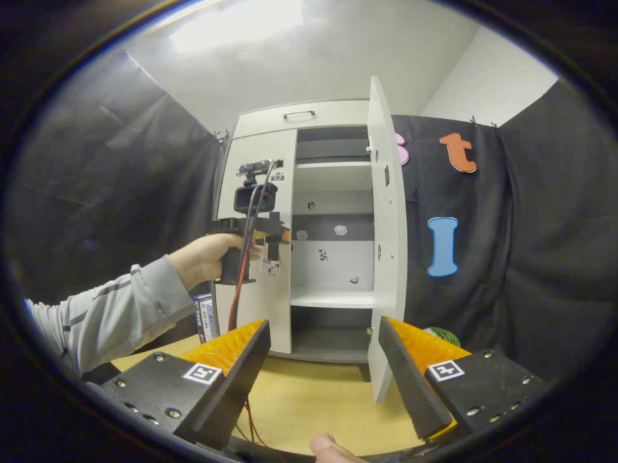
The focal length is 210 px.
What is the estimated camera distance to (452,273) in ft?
2.496

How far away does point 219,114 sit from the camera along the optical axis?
1.789 metres

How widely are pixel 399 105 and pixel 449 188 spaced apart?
178.8 cm

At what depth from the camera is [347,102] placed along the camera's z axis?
0.585m

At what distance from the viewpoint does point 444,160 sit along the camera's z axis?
814 millimetres

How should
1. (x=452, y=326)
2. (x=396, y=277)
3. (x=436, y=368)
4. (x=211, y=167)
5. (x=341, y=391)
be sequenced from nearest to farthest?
1. (x=436, y=368)
2. (x=396, y=277)
3. (x=341, y=391)
4. (x=452, y=326)
5. (x=211, y=167)

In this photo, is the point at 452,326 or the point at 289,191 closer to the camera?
the point at 289,191

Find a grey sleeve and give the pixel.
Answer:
(103, 316)

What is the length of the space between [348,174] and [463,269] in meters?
0.720

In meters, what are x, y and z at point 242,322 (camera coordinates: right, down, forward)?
(-0.199, 0.298, 0.524)

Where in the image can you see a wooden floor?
[322,399]

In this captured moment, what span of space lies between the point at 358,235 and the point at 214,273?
0.614 meters

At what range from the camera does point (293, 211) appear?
2.850 feet

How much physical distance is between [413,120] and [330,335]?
130.1 cm

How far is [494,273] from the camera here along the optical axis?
68.1 centimetres

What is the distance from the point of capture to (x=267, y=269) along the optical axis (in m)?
0.526

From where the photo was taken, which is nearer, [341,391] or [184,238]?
[341,391]

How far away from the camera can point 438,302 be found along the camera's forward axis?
0.771 metres

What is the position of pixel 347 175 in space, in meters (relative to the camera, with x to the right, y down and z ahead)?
(0.126, -0.212, 0.656)
